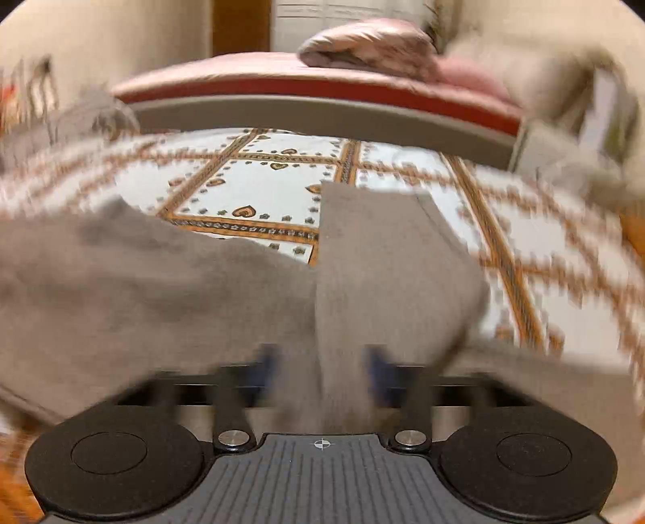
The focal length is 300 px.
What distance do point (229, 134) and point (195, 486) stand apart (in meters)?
0.619

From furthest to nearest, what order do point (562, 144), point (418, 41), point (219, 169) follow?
point (418, 41) → point (562, 144) → point (219, 169)

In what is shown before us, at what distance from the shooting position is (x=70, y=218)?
0.268 meters

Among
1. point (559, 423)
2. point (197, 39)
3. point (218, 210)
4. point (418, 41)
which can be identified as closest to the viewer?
point (559, 423)

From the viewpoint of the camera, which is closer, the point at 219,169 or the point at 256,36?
the point at 219,169

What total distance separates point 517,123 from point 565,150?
30.3 cm

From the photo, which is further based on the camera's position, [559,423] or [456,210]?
[456,210]

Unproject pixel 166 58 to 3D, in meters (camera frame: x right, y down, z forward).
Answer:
(-1.853, -2.602, 2.463)

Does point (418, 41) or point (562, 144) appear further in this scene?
point (418, 41)

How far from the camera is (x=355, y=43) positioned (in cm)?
93.1

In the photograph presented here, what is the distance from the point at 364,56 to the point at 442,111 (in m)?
0.396

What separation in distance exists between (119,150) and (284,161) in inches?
15.57

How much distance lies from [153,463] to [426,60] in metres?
1.353

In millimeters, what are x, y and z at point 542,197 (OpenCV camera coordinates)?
(426, -159, 455)

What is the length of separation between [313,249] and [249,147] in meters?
0.311

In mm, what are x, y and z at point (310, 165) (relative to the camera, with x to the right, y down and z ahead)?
(-20, -171, 431)

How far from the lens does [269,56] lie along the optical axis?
155.9cm

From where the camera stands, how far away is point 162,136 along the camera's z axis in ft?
1.787

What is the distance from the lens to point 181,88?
96.7 cm

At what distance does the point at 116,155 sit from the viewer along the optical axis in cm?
47.6

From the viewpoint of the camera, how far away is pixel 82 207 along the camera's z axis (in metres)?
0.332

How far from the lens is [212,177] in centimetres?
39.1

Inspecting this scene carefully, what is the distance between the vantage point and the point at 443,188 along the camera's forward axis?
41.3 centimetres
